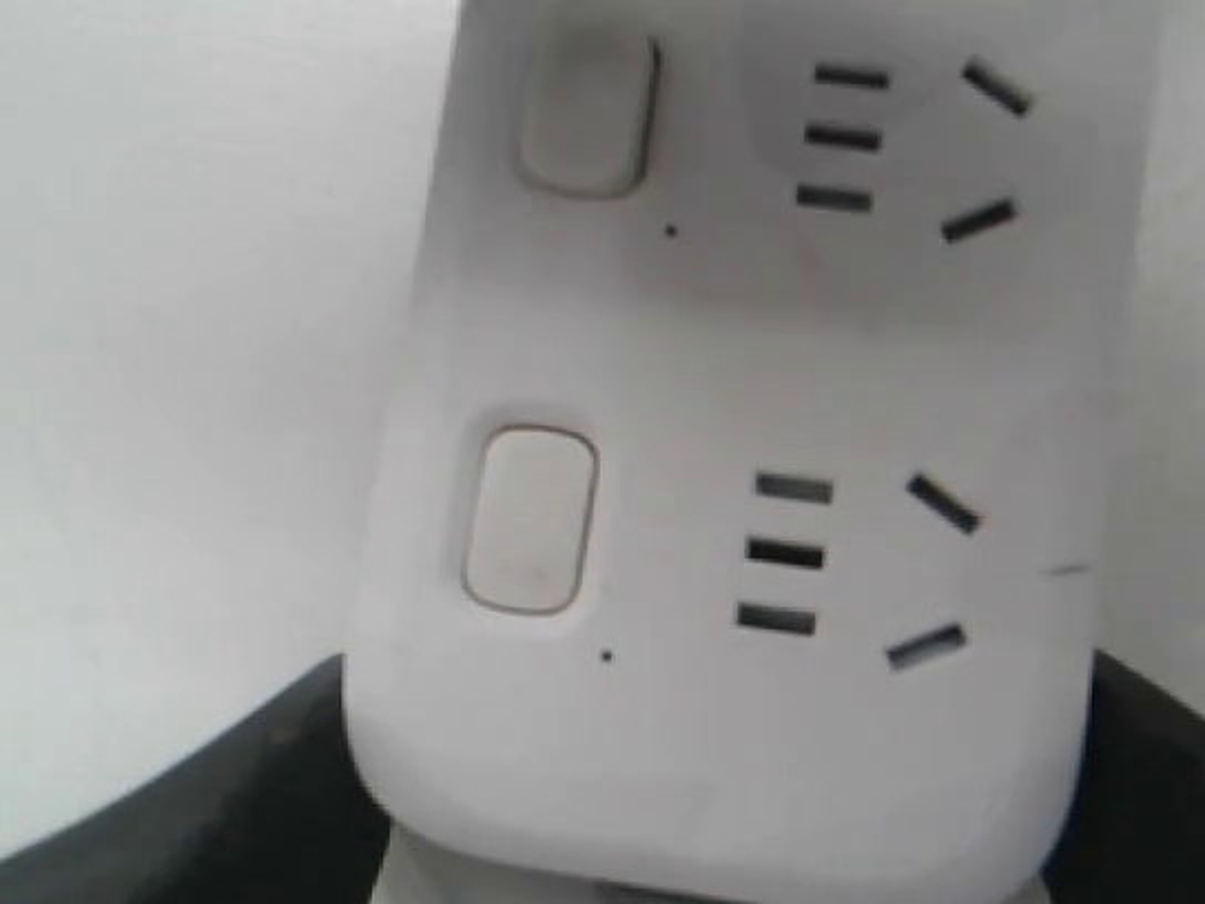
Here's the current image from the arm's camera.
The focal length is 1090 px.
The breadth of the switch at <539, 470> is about 10 mm.
